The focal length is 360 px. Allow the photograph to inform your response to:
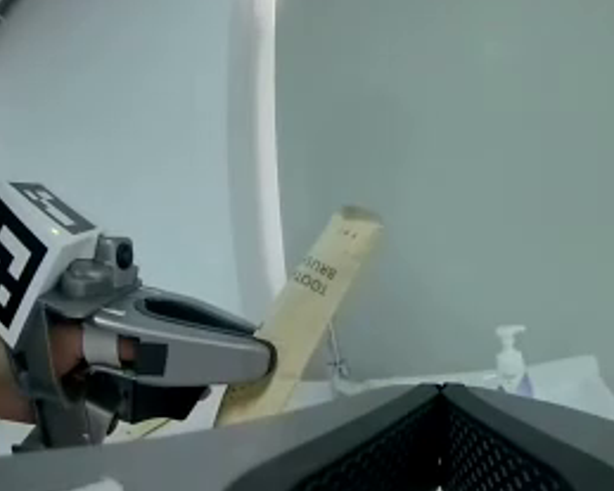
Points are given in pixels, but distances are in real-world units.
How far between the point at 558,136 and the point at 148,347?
869 millimetres

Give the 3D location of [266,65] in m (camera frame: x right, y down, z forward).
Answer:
(-0.144, -0.528, 1.040)

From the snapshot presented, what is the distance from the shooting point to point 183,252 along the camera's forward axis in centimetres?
98.7

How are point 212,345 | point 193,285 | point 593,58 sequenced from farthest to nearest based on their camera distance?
point 193,285 → point 593,58 → point 212,345

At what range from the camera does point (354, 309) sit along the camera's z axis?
941 mm

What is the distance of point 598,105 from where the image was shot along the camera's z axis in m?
0.615

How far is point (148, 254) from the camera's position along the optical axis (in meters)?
1.056

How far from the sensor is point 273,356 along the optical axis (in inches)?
8.78

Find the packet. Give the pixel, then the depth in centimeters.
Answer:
(318, 283), 22.3 centimeters

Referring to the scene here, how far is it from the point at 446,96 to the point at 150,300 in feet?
2.666

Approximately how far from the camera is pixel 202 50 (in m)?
0.965

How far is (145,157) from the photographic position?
3.473 feet

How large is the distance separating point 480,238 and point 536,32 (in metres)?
0.561

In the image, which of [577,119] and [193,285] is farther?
[193,285]

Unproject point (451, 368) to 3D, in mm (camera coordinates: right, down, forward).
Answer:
(341, 317, 824)

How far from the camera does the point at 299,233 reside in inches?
39.62

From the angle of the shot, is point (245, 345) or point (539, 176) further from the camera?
point (539, 176)

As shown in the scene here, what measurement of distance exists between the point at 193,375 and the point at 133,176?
101.7 cm
